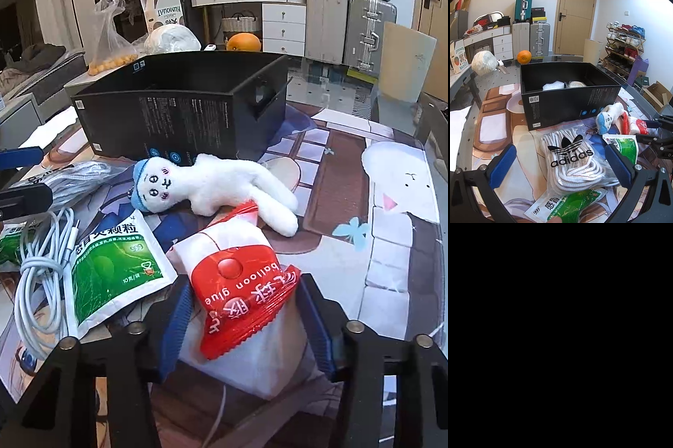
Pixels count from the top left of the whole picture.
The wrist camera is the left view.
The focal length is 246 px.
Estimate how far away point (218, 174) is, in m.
0.14
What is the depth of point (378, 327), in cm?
11.1
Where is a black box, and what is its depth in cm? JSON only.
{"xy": [185, 116], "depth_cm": 14.3}
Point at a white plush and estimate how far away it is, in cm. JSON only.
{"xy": [217, 188], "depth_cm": 14.5}
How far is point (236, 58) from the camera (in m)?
0.20
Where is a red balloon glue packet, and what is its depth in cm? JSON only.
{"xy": [241, 296], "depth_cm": 10.3}
